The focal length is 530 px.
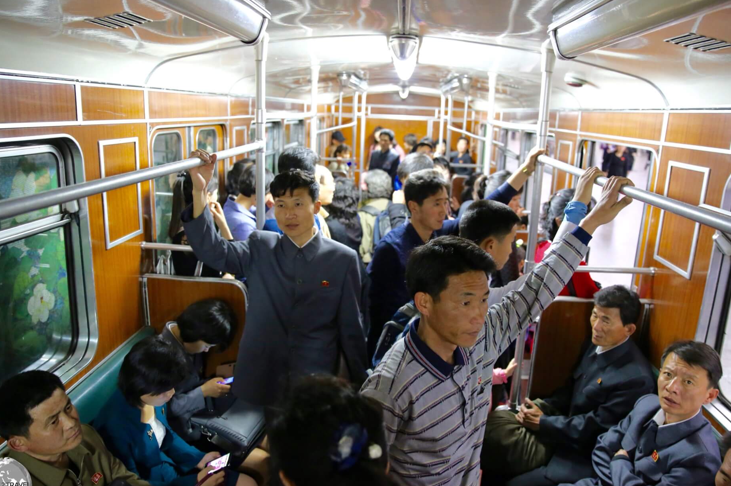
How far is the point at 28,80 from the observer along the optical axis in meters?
2.52

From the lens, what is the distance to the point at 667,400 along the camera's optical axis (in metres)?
2.27

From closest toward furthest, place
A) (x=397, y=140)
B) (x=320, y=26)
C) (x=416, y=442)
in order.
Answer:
(x=416, y=442) < (x=320, y=26) < (x=397, y=140)

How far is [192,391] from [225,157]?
59.9 inches

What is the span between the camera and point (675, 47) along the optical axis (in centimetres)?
253

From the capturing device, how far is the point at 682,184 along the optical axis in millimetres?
3344

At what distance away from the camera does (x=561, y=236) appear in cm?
209

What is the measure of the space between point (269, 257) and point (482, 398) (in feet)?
4.21

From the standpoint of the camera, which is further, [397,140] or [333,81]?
[397,140]

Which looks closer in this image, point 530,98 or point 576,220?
point 576,220

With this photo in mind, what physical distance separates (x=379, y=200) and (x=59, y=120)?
3659 millimetres

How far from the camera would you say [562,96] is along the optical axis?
6089 millimetres

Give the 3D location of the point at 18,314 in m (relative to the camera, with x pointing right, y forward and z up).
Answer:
(-1.80, 2.77, -0.37)

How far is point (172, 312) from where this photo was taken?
12.7 ft

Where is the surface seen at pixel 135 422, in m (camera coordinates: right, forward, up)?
(-1.10, 2.53, -0.86)

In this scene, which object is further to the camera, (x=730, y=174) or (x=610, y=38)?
(x=730, y=174)

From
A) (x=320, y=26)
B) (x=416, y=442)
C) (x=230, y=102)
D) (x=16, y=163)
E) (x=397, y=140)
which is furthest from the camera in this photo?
(x=397, y=140)

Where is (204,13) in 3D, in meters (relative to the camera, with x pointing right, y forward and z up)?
(-0.62, 2.07, 0.89)

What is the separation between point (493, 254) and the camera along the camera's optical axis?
8.23 feet

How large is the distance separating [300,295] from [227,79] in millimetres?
3802

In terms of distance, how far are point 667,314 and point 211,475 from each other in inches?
113

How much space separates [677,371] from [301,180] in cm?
190

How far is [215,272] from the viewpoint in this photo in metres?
4.24
